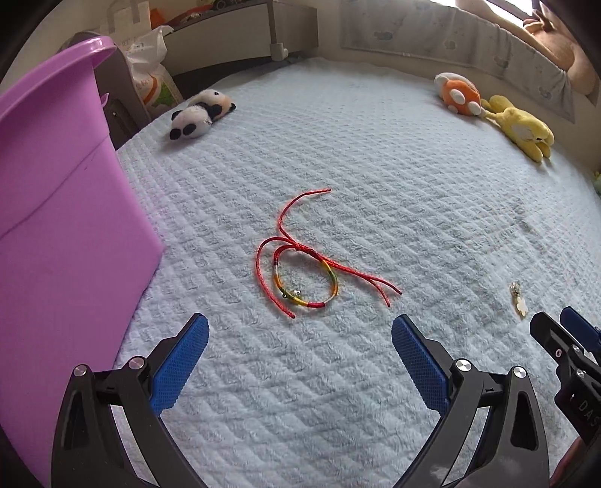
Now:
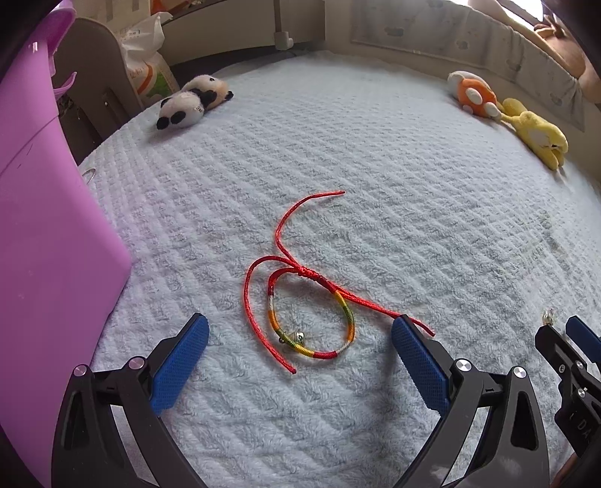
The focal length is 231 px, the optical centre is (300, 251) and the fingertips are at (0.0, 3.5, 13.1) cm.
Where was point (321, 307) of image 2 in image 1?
[312, 273]
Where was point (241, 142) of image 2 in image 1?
[247, 151]
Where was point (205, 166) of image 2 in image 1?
[218, 172]
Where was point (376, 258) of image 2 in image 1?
[354, 237]
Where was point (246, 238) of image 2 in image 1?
[256, 226]
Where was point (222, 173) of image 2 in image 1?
[234, 178]
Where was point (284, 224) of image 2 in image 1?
[284, 215]
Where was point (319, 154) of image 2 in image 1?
[311, 160]
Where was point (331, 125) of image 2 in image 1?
[322, 134]
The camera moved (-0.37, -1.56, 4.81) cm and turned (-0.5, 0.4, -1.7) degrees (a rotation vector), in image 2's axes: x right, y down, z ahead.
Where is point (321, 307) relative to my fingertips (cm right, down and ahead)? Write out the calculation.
In image 1: (312, 273)
Lens distortion: small
Corrected for the turn = (312, 273) rotated by (0.5, -0.4, 1.7) degrees = (310, 271)
Shift in y = 271 - 307 = -36 px
Pixels from centre = 271 - 251 = 20 px
Depth = (focal length × move down - pixels from centre × move ahead) / shift = (231 × (-1.56) - 20 × 4.81) / (-36) = (-360.36 - 96.2) / (-36) = -456.56 / (-36) = 12.7 cm
Right of the camera = (x - centre x) × depth / focal length = (321 - 300) × 12.7 / 231 = 1.2 cm
Down from the camera = (y - centre y) × depth / focal length = (307 - 251) × 12.7 / 231 = 3.1 cm
Offset = (right, down, depth) - fingertips = (1.2, 3.1, 12.7) - (0.0, 3.5, 13.1) = (1.2, -0.4, -0.4) cm
Would closing now pinch that exact spot? yes
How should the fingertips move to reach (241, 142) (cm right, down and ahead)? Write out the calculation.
In image 1: (247, 151)
Lens distortion: too large to triangulate
Estimated depth ≈ 22.0 cm
Right of the camera ≈ -6.3 cm
Down from the camera ≈ -11.6 cm
Offset = (right, down, depth) - fingertips = (-6.3, -11.6, 22.0) - (0.0, 3.5, 13.1) = (-6.3, -15.1, 8.9) cm
Would closing now pinch that exact spot? no
